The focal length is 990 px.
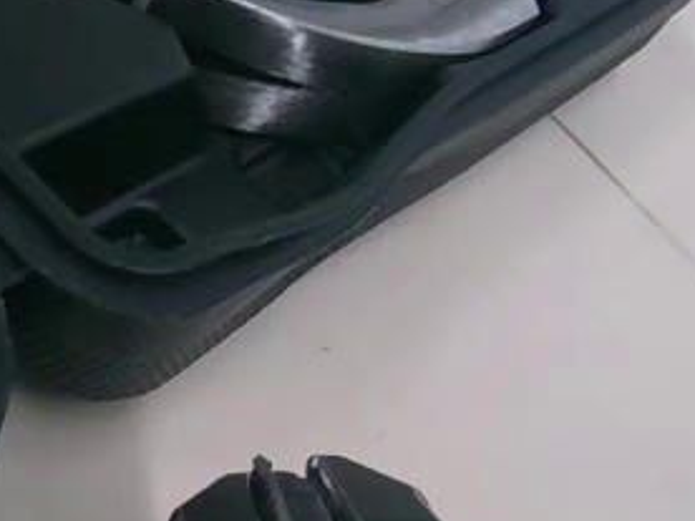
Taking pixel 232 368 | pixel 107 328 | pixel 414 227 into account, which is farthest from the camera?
pixel 414 227

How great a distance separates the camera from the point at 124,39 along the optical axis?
0.479 feet

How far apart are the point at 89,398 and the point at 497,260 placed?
3.23 inches

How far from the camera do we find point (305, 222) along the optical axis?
0.127 metres

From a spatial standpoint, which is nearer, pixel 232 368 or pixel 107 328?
pixel 107 328

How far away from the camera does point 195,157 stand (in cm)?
15.2

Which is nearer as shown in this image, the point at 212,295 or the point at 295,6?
the point at 212,295

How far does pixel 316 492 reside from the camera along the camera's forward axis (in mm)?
79

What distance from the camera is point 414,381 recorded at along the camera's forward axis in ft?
0.509

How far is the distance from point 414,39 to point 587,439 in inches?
2.78

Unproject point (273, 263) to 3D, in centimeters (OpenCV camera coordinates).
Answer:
(-0.9, 0.0, 12.3)

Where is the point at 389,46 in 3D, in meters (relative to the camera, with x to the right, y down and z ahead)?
(0.006, -0.033, 0.165)

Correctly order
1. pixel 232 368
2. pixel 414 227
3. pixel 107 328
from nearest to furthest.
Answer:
pixel 107 328, pixel 232 368, pixel 414 227

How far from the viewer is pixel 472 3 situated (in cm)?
18.2

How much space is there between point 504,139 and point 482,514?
0.271ft

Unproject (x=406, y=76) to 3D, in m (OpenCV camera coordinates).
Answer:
(0.009, -0.029, 0.168)

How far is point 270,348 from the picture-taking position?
0.488 ft

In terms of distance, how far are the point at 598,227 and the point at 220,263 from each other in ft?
0.335

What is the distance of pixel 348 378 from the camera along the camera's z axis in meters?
0.150

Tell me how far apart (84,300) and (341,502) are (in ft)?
0.155

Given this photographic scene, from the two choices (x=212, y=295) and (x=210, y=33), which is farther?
(x=210, y=33)

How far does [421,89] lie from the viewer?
16.9cm

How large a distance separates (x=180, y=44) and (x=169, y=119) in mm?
13
